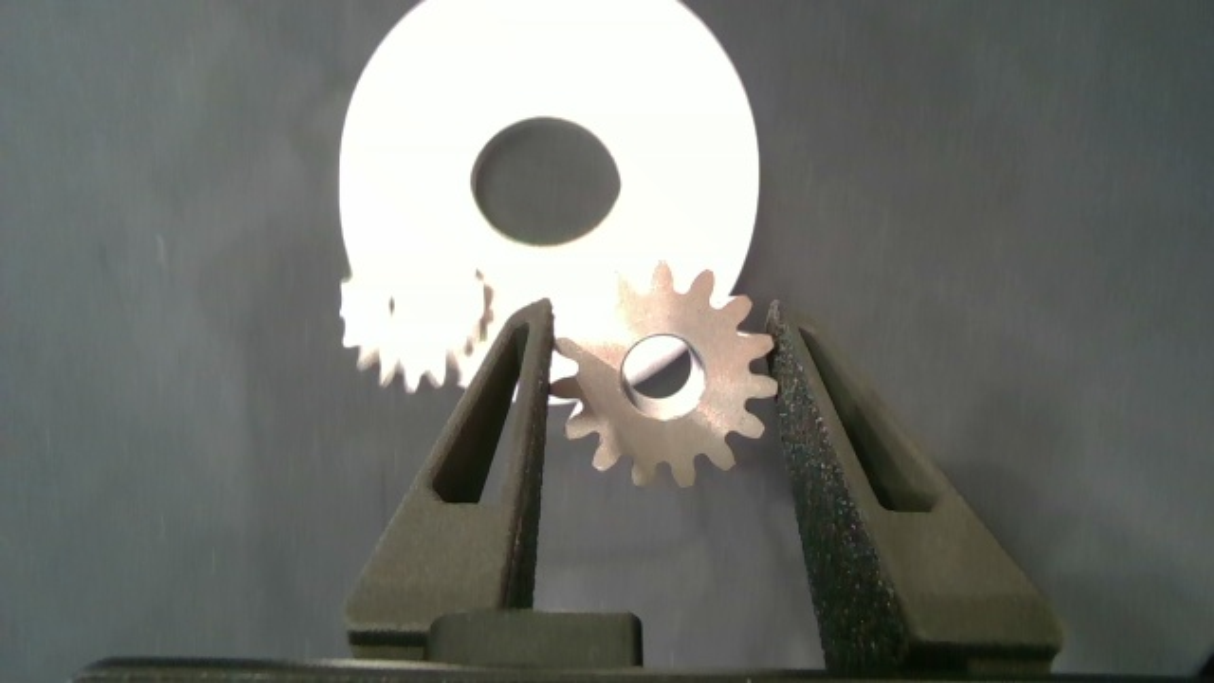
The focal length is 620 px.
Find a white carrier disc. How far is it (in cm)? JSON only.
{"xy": [551, 171], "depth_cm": 20.4}
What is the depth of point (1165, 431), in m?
0.203
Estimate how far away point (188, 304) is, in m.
0.210
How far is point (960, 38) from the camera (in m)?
0.201
